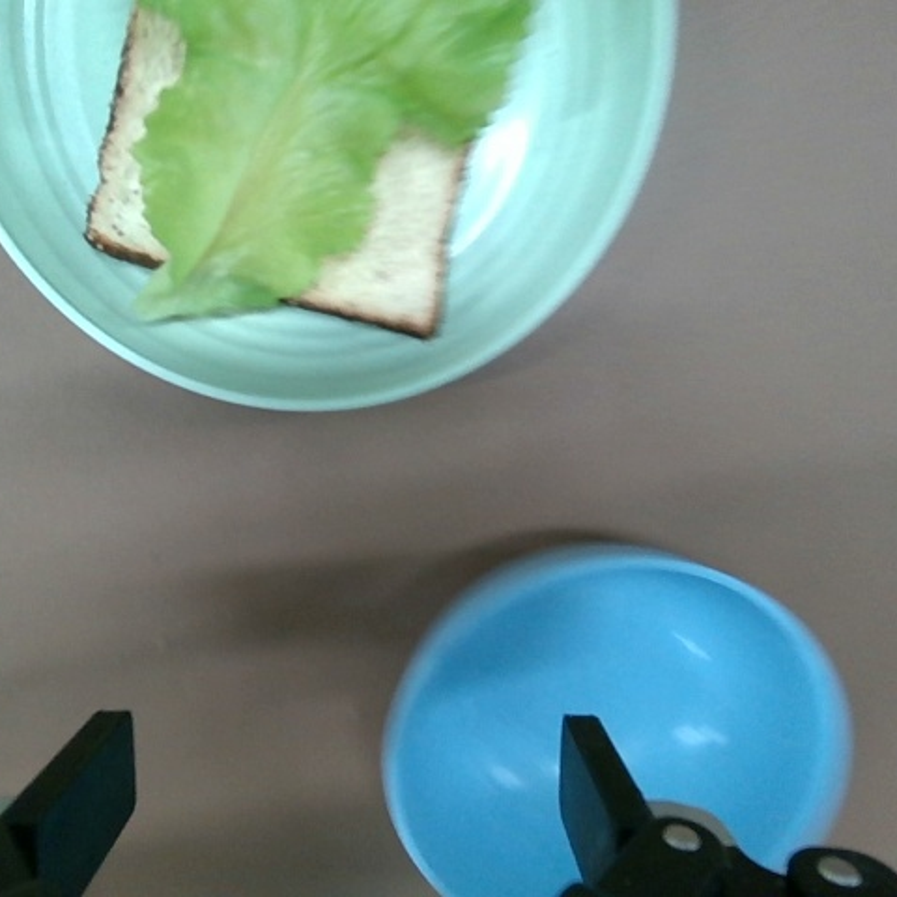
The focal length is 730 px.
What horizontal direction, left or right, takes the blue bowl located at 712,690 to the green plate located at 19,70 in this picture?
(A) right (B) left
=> (B)
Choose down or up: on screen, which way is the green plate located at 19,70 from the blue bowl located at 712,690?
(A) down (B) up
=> (B)
